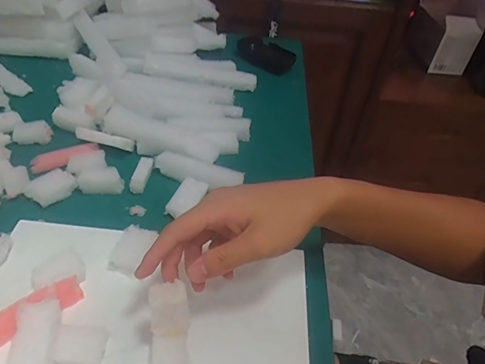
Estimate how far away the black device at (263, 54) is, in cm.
73.3
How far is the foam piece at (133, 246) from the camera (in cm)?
39.2
